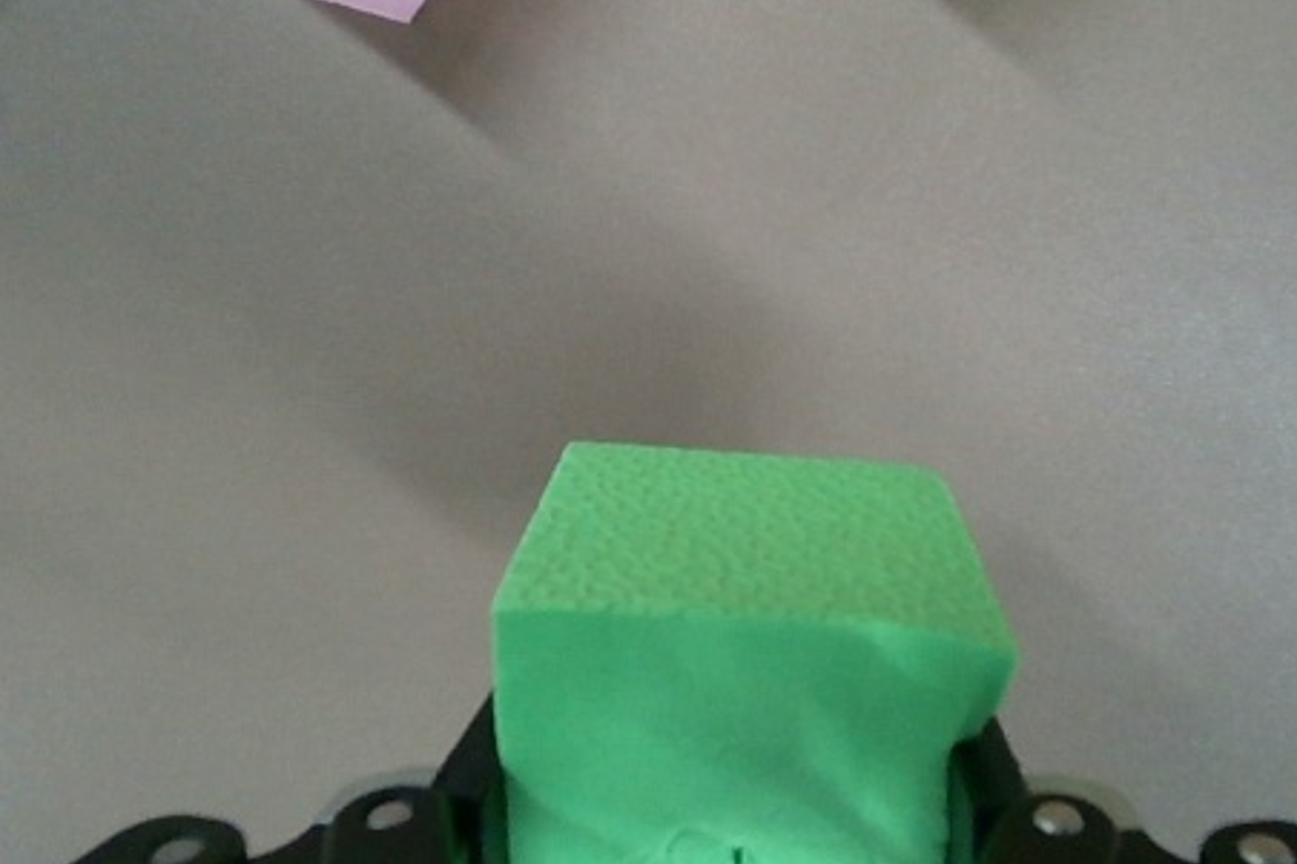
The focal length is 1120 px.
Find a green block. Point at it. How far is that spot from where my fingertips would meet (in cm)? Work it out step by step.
Where the fingertips would meet: pixel (742, 757), depth: about 16.4 cm
Green block: pixel (756, 647), depth: about 12.5 cm
Forward = object depth - fingertip depth = 12.5 - 16.4 = -3.9 cm
Right of the fingertips: about 0.4 cm
Down from the fingertips: about -2.7 cm
Straight-line distance = sqrt(forward^2 + right^2 + down^2) = sqrt((-3.9)^2 + 0.4^2 + (-2.7)^2) = 4.8 cm
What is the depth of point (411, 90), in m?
0.243
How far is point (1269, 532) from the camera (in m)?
0.251
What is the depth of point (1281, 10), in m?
0.232
